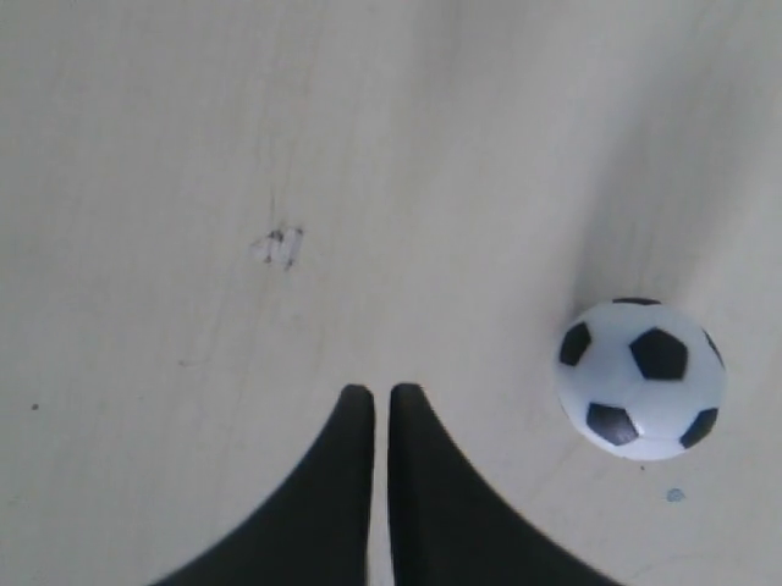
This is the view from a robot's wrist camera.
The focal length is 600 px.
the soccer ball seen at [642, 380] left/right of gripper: Right.
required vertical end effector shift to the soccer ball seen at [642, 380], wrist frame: 0.8 cm up.
